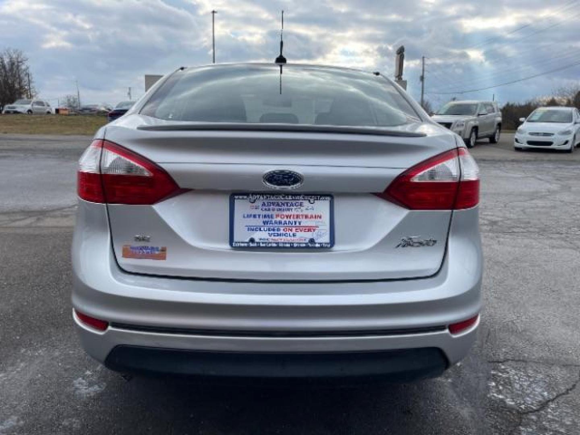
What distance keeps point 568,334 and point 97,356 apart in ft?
10.1

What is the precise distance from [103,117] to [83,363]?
4291cm

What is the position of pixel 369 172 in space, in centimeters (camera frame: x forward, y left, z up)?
(214, -32, 18)

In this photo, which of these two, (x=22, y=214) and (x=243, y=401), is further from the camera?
(x=22, y=214)

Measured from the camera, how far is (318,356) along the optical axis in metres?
2.13

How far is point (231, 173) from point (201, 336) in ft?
2.14

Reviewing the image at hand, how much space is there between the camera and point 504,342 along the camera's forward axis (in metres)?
3.51

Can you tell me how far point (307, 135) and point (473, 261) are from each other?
35.9 inches

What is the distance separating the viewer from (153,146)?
2.15 m

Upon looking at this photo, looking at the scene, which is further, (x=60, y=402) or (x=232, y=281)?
(x=60, y=402)

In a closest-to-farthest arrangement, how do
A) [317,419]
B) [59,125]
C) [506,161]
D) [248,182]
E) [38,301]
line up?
[248,182]
[317,419]
[38,301]
[506,161]
[59,125]

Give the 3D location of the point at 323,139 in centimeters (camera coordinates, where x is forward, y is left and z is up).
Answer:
(217, -14, 32)

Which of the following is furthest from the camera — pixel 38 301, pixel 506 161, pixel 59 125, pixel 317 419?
pixel 59 125

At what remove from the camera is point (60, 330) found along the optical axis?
3.60 metres

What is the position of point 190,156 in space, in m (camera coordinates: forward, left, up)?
(2.12, 0.40, 0.24)

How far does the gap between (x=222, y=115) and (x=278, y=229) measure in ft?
2.68

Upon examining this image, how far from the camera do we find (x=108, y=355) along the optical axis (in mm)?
2205

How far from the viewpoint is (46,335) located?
353 cm

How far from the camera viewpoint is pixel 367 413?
8.93ft

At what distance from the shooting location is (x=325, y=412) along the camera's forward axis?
272 centimetres

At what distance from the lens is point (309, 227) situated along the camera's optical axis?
215 cm

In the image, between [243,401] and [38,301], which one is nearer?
[243,401]

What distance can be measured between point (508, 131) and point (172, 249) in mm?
33133
